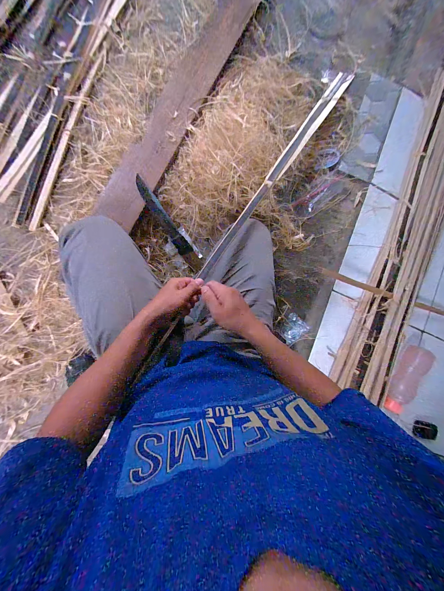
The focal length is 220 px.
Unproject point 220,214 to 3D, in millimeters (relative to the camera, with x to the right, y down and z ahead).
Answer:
(-4, -255, 680)

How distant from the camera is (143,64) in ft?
2.08

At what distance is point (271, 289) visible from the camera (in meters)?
0.55

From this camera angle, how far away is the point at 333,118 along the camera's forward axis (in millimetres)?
724

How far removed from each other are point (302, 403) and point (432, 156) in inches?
37.86

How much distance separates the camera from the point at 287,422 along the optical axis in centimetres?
27.6

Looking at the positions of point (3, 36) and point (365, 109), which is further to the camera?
point (365, 109)

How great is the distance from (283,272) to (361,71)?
76.2 cm

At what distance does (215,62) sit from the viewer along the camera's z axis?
2.060ft

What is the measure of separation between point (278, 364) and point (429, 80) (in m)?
1.17

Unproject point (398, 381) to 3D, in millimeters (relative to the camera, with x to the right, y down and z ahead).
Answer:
(575, 279, 703)

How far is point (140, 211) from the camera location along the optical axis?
22.84 inches

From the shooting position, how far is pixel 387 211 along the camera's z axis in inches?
29.11

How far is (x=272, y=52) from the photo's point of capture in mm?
704

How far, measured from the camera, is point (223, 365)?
15.73 inches

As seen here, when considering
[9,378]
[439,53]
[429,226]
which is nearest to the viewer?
[9,378]

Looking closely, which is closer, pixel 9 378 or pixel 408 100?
pixel 9 378

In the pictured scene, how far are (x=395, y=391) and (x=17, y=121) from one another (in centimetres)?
137.4

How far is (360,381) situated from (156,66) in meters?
1.13

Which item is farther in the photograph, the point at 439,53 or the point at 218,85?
the point at 439,53

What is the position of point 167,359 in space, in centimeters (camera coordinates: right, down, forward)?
(-9.8, 11.5, 38.5)

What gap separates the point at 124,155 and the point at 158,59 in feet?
1.08

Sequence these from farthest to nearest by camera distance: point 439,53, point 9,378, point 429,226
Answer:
point 439,53 > point 429,226 > point 9,378
